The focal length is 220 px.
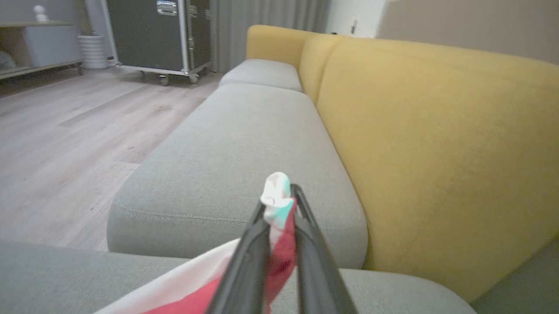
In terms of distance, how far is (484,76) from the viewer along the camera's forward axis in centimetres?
31.8

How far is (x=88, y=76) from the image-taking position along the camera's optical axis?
7.044 feet

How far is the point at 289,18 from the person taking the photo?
278.5cm

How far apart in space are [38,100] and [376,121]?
7.733 ft

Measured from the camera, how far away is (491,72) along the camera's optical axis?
1.030ft

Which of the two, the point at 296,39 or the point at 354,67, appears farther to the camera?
the point at 296,39

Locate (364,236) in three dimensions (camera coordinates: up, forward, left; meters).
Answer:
(-0.137, 0.476, -0.189)

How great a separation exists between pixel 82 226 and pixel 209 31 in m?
2.75

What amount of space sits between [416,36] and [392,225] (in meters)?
0.95

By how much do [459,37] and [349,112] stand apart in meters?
0.44

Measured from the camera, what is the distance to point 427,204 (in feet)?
1.23

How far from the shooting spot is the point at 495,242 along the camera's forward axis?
1.247 feet

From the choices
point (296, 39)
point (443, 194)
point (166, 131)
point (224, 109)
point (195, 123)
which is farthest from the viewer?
point (296, 39)

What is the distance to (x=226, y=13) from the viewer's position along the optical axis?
2.74 metres

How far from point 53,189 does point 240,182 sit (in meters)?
0.94

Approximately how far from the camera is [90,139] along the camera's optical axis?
119.7cm

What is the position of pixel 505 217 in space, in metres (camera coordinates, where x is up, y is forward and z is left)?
(-0.072, 0.343, -0.376)

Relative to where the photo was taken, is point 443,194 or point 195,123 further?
point 195,123

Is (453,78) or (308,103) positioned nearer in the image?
(453,78)

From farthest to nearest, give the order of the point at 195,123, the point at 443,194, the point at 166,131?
the point at 166,131 → the point at 195,123 → the point at 443,194

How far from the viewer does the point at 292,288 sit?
0.29 m

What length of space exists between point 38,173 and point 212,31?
2625mm

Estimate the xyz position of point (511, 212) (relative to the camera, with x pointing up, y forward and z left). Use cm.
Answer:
(-6.2, 33.6, -38.1)
